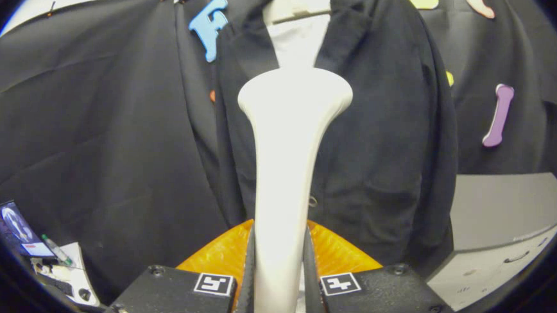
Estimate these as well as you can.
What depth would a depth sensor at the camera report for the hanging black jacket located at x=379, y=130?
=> approximately 0.273 metres
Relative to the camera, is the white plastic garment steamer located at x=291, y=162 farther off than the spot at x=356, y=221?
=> no
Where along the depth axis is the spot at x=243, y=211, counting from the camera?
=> approximately 0.493 metres
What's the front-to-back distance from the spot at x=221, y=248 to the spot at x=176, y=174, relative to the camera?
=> approximately 0.830 metres
